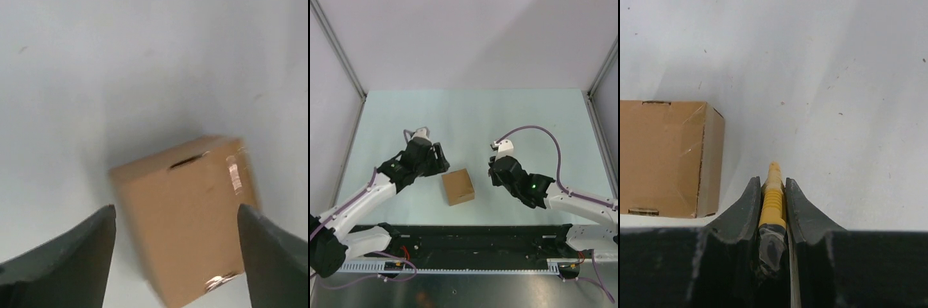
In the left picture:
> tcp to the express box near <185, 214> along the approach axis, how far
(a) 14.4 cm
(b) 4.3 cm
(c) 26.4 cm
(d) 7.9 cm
b
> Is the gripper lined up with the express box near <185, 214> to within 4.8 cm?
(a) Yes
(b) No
b
